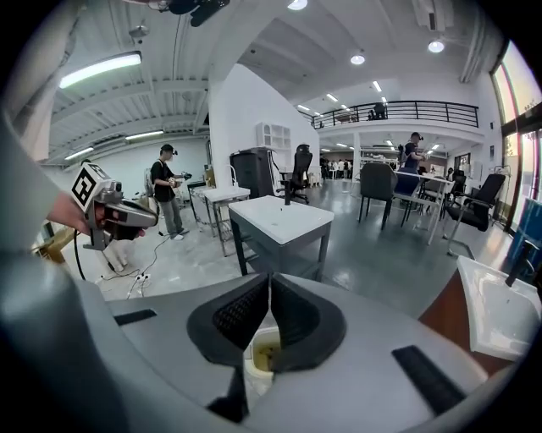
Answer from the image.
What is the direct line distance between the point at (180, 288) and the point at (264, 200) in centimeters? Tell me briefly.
The distance separating the point at (180, 288) and the point at (264, 200) is roughly 123.7 cm.
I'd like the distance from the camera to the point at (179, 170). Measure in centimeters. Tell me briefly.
In this image, the depth of the point at (179, 170) is roughly 391.0 cm.
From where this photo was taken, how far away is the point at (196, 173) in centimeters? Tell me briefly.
The point at (196, 173) lies at roughly 429.9 cm from the camera.
